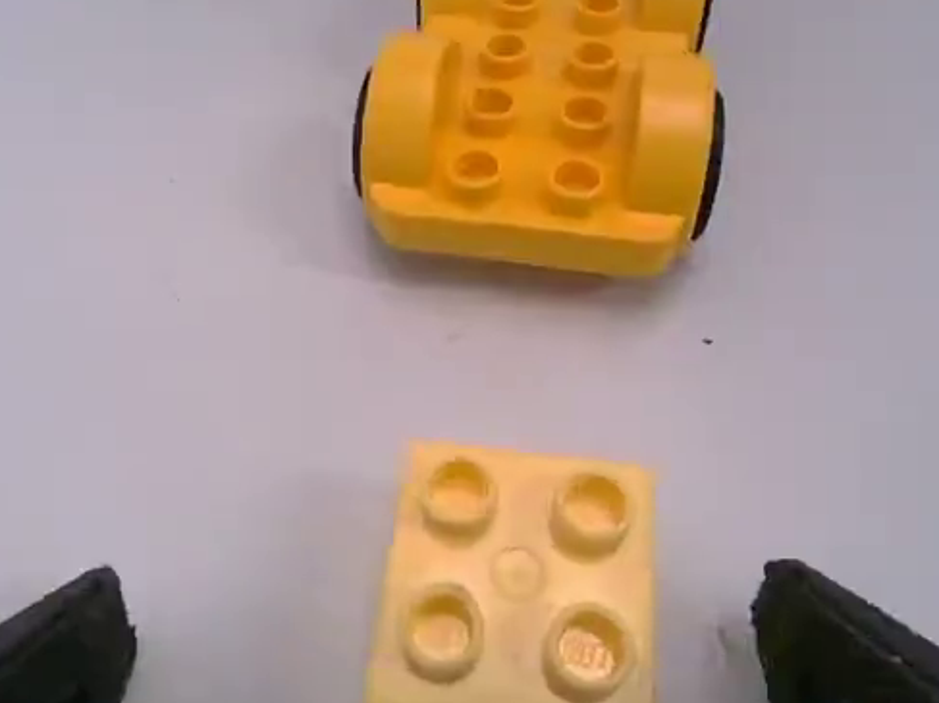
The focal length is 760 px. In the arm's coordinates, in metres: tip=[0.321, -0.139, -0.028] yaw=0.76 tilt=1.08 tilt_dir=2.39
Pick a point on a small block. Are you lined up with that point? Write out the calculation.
Small block: at (517, 576)
Spot straight below the gripper: (444, 609)
Offset right in the image ≈ 0.009 m
Offset up in the image ≈ 0.001 m
Image right, in the arm's axes = (cos(yaw), sin(yaw)) = (cos(0.76), sin(0.76)) = (0.725, 0.689)
Image up, in the arm's axes = (-sin(yaw), cos(yaw)) = (-0.689, 0.725)
Move = offset right · image right + offset up · image up = 0.009 · (0.725, 0.689) + 0.001 · (-0.689, 0.725) = (0.006, 0.007) m
Target = tip + move = (0.321, -0.139) + (0.006, 0.007) = (0.327, -0.132) m
Length of the move = √(0.006² + 0.007²) = 0.009 m
Lined up (within 0.02 m)? 0.009 < 0.02, so yes
